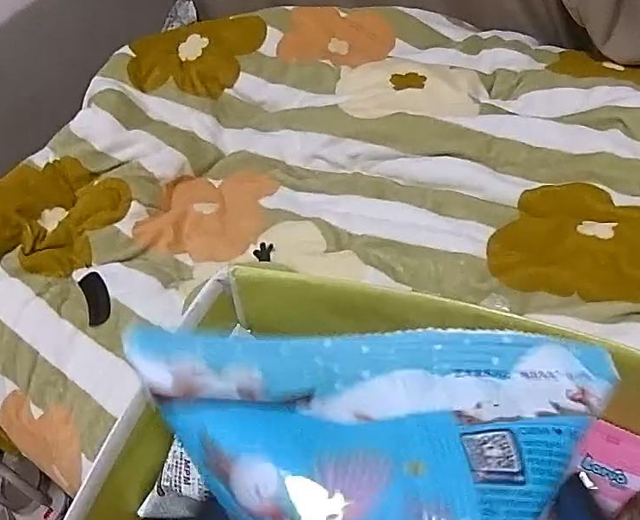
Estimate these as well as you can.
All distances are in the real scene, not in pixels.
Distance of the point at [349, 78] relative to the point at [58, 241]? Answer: roughly 62.1cm
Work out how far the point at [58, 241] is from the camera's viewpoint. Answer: roughly 89.1cm
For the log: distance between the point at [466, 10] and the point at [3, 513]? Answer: roughly 191.3cm
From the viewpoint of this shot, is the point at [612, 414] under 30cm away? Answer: yes
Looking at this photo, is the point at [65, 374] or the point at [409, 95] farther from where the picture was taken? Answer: the point at [409, 95]
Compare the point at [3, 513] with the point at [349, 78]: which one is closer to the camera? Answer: the point at [349, 78]
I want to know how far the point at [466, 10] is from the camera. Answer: roughly 119.2cm
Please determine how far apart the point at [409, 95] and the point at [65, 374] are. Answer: roughly 73.2cm
